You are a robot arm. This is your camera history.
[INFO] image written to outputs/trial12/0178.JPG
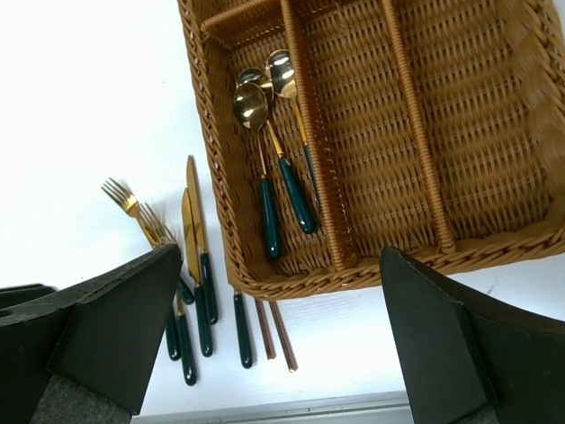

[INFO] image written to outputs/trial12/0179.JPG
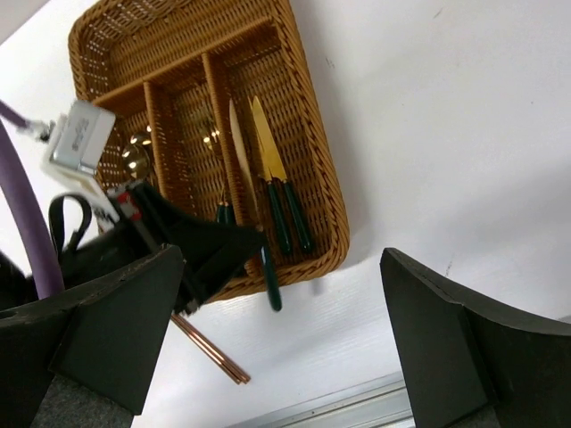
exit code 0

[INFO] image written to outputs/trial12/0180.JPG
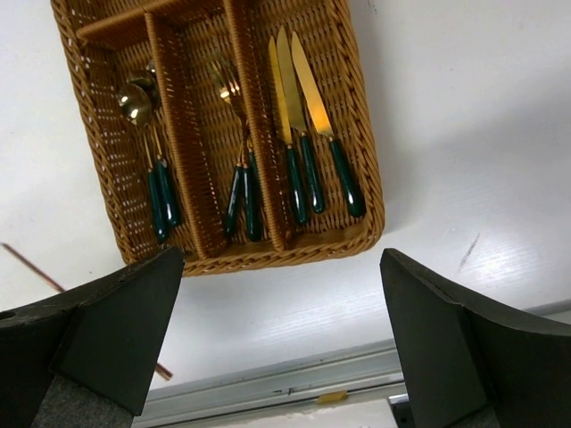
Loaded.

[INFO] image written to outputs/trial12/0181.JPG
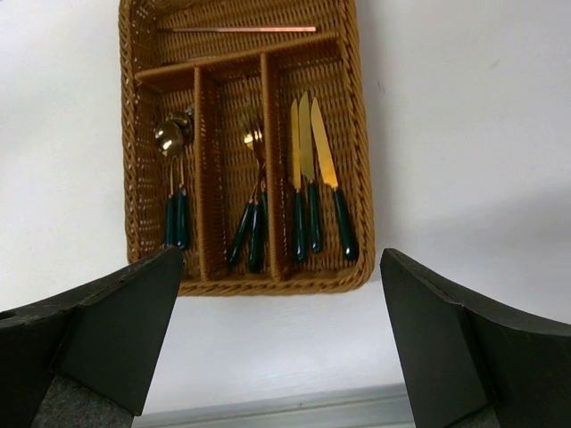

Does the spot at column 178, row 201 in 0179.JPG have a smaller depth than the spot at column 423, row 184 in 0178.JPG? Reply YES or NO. NO.
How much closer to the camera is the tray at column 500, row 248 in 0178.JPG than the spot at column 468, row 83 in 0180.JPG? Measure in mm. 77 mm.
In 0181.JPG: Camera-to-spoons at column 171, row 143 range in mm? 454 mm.
